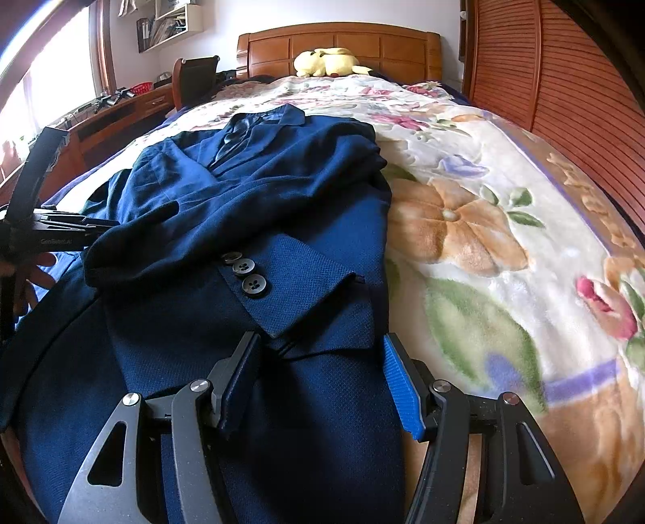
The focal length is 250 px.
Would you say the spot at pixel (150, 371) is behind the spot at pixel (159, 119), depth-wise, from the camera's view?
no
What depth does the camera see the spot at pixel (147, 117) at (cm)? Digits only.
116.4
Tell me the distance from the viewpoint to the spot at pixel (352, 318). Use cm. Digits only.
11.8
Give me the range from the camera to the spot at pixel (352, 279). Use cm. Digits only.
12.9
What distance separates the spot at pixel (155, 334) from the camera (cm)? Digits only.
11.2
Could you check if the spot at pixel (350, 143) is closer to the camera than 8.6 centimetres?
no
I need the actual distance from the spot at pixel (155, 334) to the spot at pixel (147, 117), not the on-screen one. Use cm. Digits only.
182.8
